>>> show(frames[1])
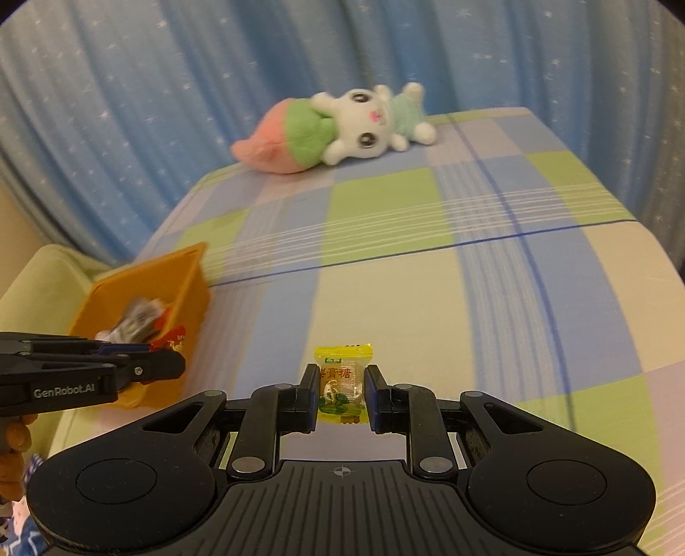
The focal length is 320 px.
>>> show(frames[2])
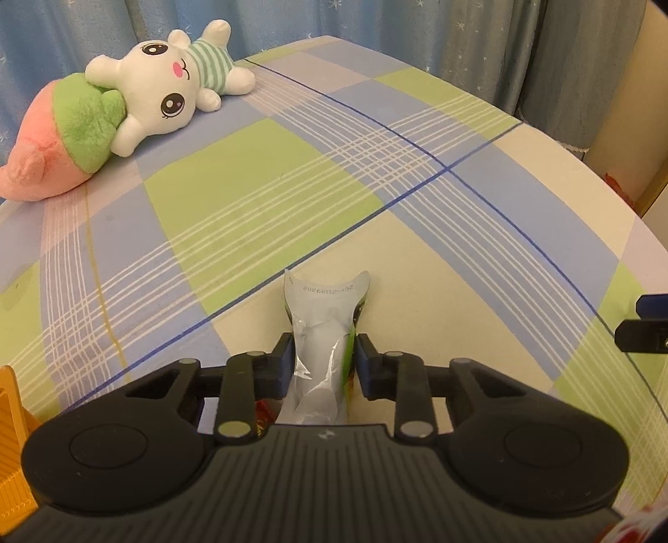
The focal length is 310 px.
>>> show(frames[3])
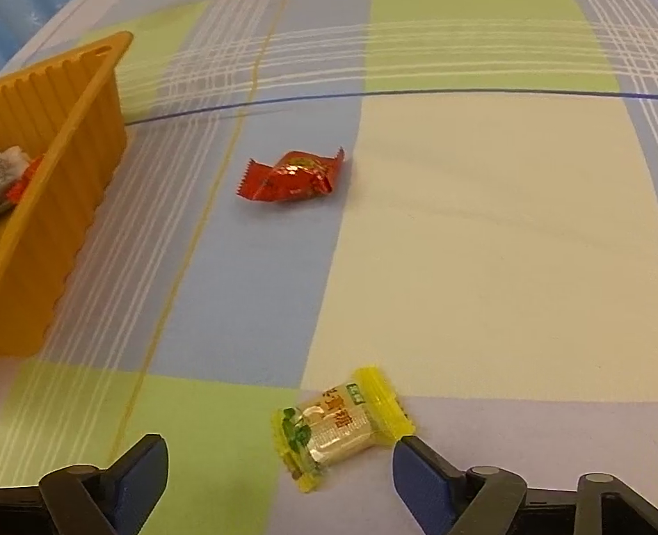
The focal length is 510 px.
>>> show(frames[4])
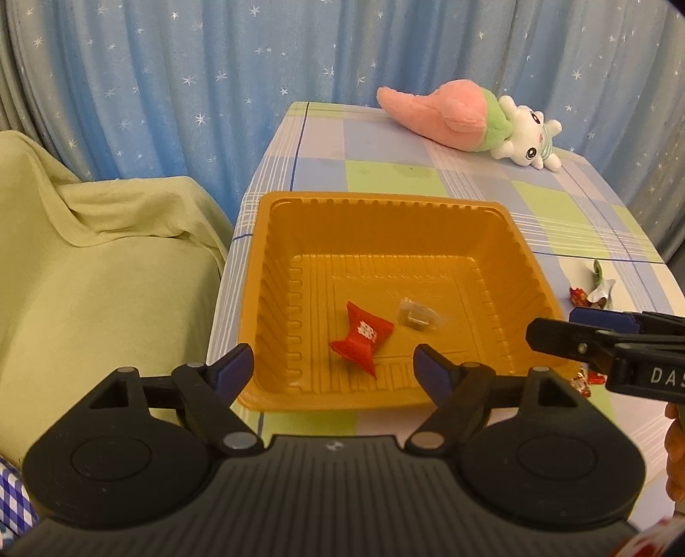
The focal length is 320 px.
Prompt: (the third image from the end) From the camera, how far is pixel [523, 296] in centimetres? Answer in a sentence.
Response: Pixel [523, 296] lies at roughly 18.2 centimeters from the camera.

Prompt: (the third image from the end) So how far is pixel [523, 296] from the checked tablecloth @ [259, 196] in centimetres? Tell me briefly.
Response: Straight-line distance, pixel [523, 296] to the checked tablecloth @ [259, 196]: 21.2 centimeters.

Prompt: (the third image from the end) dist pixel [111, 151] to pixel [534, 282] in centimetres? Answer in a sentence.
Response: Pixel [111, 151] and pixel [534, 282] sit about 42.5 centimeters from each other.

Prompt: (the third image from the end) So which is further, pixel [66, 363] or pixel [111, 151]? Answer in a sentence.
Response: In terms of distance to the camera, between pixel [66, 363] and pixel [111, 151] the larger belongs to pixel [111, 151].

